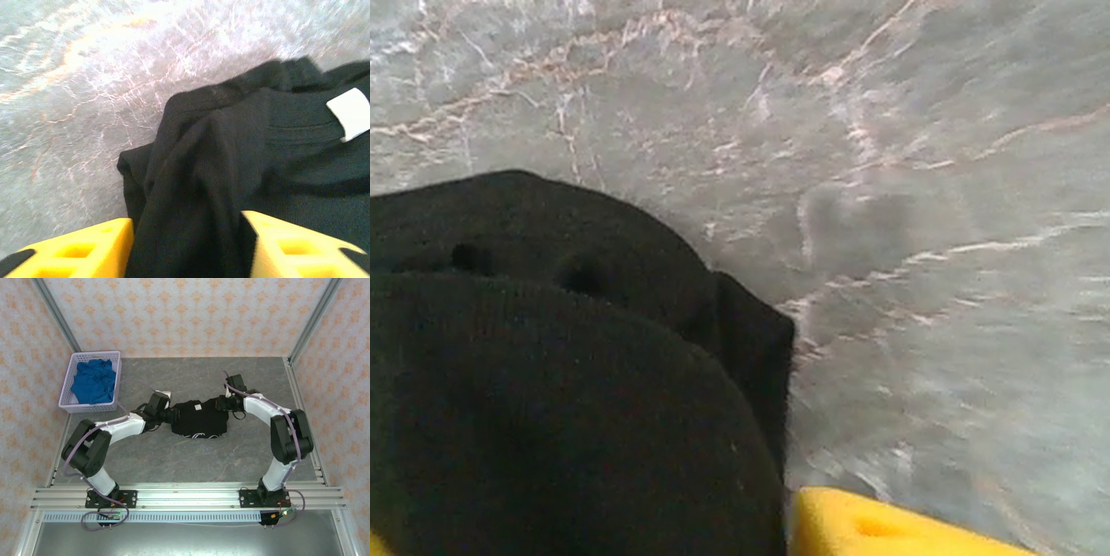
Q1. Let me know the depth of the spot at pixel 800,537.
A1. about 91 mm

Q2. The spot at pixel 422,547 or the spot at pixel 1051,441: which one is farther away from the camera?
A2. the spot at pixel 1051,441

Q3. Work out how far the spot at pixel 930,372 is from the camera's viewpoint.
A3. about 145 mm

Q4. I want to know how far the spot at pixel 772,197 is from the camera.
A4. about 147 mm

